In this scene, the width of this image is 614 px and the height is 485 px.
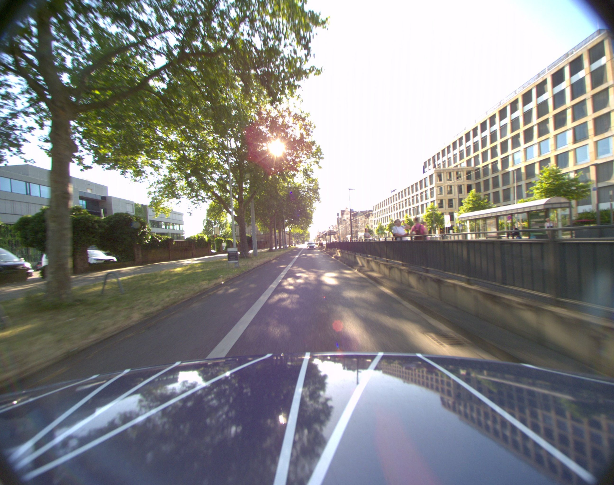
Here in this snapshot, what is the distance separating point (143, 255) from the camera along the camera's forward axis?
65.4ft

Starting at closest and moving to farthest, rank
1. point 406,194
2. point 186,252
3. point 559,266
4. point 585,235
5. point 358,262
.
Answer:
point 559,266, point 358,262, point 585,235, point 186,252, point 406,194

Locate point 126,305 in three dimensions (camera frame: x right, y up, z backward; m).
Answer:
(-5.00, -1.66, -5.95)

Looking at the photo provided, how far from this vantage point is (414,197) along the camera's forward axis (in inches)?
2828

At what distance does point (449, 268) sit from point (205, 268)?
13809mm

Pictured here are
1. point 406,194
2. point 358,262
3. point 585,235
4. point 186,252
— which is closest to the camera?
point 358,262

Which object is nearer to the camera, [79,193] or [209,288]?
[209,288]

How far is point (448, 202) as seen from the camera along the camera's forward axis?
5939 cm

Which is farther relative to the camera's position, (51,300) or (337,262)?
(337,262)

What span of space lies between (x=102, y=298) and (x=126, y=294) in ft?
2.10

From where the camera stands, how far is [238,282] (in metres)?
9.31

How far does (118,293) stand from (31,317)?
2.71 meters

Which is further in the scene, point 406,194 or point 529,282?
point 406,194

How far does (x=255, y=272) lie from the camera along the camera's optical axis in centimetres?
1226

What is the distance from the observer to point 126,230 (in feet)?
58.4

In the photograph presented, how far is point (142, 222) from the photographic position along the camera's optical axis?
19.3 m

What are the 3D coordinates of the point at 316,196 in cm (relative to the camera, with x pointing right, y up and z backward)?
(149, 904, -4025)

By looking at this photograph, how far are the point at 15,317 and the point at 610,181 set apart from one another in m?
60.9

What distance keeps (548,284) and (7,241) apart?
19066mm

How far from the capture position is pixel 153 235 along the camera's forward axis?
2180 centimetres

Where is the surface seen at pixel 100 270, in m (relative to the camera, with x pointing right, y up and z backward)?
(-15.06, -1.88, -15.64)

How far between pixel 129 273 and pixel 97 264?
411 cm

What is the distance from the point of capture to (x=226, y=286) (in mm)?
8200
